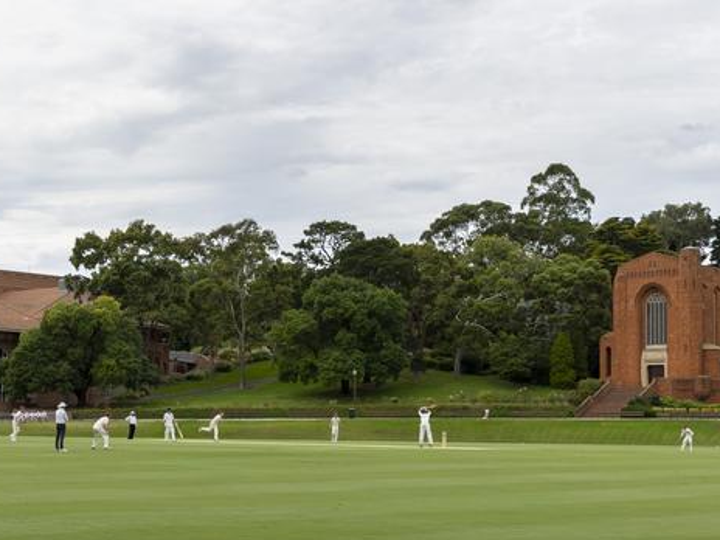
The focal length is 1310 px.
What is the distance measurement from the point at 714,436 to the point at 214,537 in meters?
52.6

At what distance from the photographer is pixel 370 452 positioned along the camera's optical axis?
139 feet

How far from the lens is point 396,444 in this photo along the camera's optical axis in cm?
5423

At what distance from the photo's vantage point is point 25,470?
29.6 metres

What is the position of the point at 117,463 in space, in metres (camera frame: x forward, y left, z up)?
(33.44, 6.22, -4.95)

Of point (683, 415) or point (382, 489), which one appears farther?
point (683, 415)

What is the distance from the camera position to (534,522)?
62.3 ft

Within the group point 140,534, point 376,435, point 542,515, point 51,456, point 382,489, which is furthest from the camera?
point 376,435

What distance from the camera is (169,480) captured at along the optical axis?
26993 mm

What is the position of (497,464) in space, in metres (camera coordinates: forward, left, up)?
(34.92, -3.63, -5.15)

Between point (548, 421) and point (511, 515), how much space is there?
55197 mm

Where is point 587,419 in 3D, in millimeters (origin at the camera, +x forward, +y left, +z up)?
(75452, -12945, -8538)

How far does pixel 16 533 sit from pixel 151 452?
2434 cm

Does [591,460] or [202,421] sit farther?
[202,421]

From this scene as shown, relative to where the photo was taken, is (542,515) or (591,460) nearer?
(542,515)

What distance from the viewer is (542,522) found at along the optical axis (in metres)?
19.0

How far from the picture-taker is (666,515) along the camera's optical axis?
20282mm

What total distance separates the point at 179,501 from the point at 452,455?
788 inches

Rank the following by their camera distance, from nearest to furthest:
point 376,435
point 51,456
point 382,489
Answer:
point 382,489
point 51,456
point 376,435

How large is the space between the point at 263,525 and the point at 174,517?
162 cm

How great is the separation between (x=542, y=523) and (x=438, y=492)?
219 inches

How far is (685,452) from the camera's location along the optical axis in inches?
1957

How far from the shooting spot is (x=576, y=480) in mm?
28648
